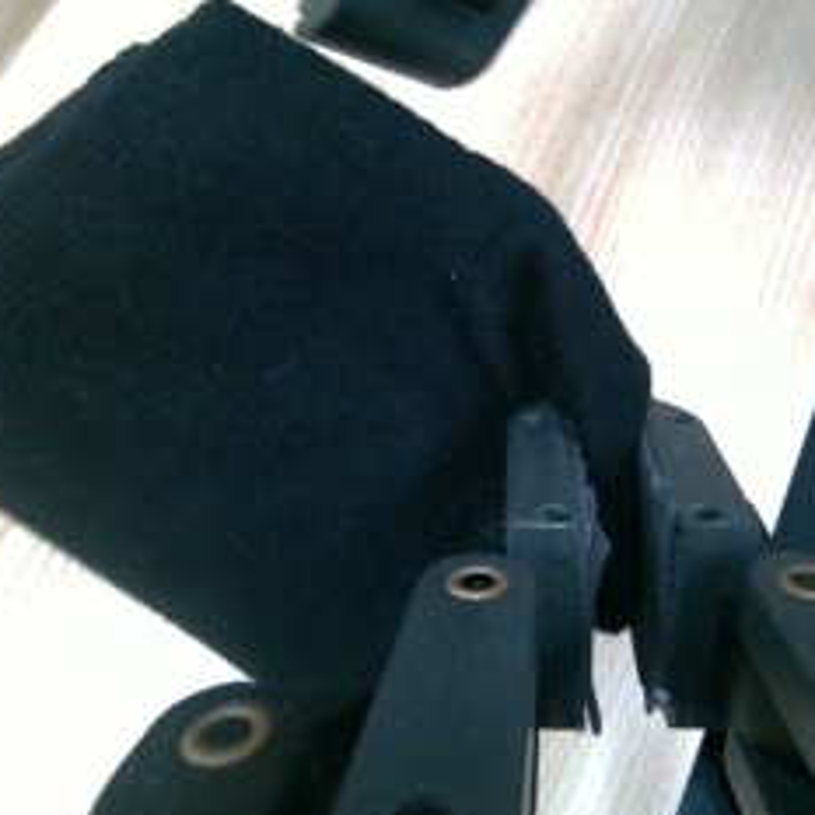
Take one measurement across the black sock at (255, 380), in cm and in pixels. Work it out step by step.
Real size ≈ 6.0 cm
Endpoints: (119, 584), (427, 126)
Size in the image = sqrt((427 - 119)^2 + (584 - 126)^2) = 552 px
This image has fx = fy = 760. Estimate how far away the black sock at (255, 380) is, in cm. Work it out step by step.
Distance from the camera = focal length * real size / size in the image = 760 * 6.0 / 552 = 8.3 cm
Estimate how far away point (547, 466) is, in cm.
8.4
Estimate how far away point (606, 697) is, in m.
0.132
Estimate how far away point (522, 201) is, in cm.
9.1
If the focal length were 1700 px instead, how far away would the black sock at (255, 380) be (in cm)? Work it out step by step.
Distance from the camera = focal length * real size / size in the image = 1700 * 6.0 / 552 = 18.5 cm
